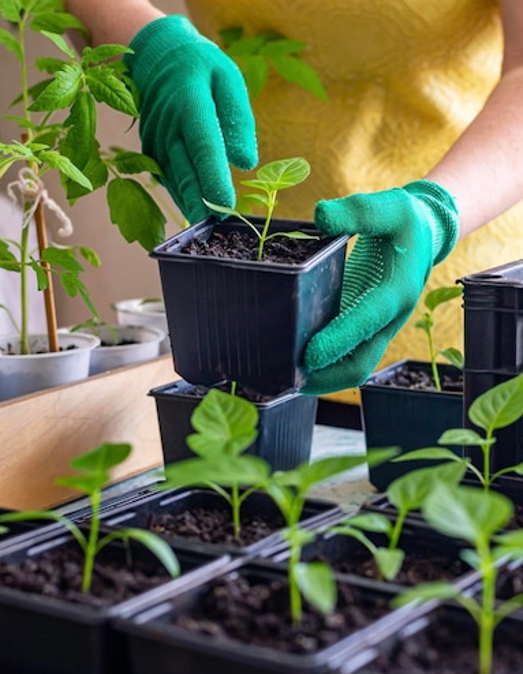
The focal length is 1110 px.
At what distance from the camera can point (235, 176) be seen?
1.67 meters

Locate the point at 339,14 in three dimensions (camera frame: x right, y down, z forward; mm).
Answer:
(101, -420, 1440)

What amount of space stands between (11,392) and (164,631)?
0.70 m

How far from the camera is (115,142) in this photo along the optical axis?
3.14m

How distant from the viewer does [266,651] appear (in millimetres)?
584

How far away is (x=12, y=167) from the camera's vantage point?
2818mm

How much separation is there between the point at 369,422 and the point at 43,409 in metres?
0.34

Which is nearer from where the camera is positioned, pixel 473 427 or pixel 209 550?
pixel 209 550

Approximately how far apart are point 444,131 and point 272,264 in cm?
77

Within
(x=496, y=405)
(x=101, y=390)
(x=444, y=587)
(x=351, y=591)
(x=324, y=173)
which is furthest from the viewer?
(x=324, y=173)

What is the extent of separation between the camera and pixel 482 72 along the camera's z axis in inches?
60.2

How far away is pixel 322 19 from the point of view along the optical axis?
1452 millimetres

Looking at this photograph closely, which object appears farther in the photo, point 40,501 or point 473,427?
point 40,501

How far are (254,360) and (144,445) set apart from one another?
421 millimetres

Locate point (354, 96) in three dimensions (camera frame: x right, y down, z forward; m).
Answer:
(0.13, -0.33, 1.52)

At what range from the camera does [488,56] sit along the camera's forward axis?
4.98ft

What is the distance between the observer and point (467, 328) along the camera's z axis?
0.90 m

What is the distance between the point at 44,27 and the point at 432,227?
21.3 inches

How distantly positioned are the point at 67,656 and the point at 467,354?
423 mm

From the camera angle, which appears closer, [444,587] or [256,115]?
[444,587]

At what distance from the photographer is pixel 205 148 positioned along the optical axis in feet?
3.51

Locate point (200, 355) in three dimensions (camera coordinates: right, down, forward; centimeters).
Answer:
(-5, 2, 92)

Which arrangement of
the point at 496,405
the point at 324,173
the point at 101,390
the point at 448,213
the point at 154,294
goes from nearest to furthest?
the point at 496,405 < the point at 448,213 < the point at 101,390 < the point at 324,173 < the point at 154,294
